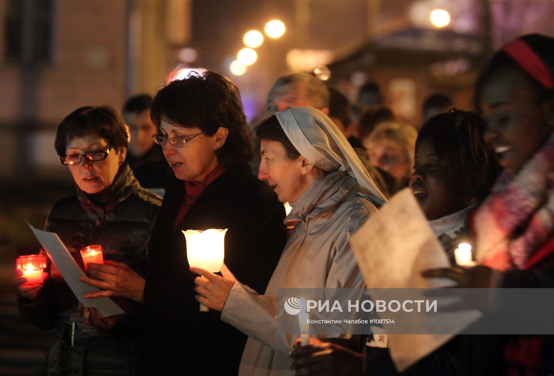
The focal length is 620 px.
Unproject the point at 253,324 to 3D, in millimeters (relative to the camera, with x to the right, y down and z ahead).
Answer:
(-101, 578, 2609)

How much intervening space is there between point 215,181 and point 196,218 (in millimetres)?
219

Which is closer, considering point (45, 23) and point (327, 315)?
point (327, 315)

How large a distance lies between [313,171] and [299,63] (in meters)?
17.0

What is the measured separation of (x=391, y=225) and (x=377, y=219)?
0.06 m

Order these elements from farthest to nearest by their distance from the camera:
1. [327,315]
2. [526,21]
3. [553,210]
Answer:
[526,21], [327,315], [553,210]

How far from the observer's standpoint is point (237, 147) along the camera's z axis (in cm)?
322

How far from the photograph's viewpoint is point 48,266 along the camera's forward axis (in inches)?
139

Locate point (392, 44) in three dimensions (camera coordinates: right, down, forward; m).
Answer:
(5.40, -6.67, 28.72)

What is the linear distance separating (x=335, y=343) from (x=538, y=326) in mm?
859

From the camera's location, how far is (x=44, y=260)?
3330 mm

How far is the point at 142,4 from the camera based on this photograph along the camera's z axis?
1201cm

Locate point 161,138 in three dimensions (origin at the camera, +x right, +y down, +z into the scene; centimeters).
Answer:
(-59, -25, 314)

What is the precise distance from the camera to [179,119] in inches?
121

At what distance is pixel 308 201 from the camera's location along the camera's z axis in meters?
2.80

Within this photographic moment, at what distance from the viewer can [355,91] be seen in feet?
81.4

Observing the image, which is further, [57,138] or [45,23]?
[45,23]

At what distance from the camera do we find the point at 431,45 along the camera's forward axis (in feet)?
96.8

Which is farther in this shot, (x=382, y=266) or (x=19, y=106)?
(x=19, y=106)

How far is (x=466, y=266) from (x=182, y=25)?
2380 centimetres

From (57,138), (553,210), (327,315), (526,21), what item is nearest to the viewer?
(553,210)

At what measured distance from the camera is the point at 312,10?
22.6 m

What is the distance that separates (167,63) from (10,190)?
6.87 metres
